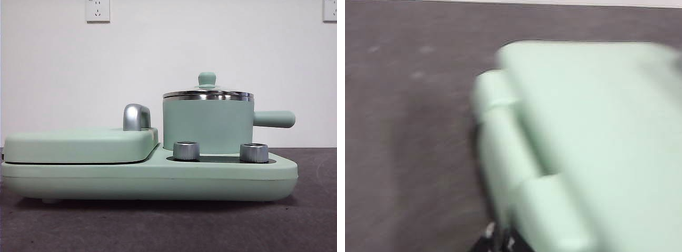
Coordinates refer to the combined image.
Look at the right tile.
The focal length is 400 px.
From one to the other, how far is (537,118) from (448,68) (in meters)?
0.253

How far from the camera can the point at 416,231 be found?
0.272 meters

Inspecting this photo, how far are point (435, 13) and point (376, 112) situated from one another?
29.9cm

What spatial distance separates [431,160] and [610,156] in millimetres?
167

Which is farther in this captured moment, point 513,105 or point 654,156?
point 513,105

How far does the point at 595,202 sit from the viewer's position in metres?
0.192

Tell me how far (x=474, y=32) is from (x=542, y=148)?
0.386 meters

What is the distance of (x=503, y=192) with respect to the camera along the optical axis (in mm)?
236

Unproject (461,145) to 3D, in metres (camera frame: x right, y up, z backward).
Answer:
(-0.046, -0.017, -0.358)

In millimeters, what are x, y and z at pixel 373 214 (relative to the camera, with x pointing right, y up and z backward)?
(-98, -62, -278)

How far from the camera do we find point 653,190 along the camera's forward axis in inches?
7.99

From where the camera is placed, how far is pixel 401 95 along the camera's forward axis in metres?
0.417

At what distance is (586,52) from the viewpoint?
34.1 cm

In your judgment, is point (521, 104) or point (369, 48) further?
point (369, 48)

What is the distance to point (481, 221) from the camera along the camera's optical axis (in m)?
0.286

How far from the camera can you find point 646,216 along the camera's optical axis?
0.187 meters

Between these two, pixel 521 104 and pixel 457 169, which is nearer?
pixel 521 104

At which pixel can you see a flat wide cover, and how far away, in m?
(637, 190), 0.202 m
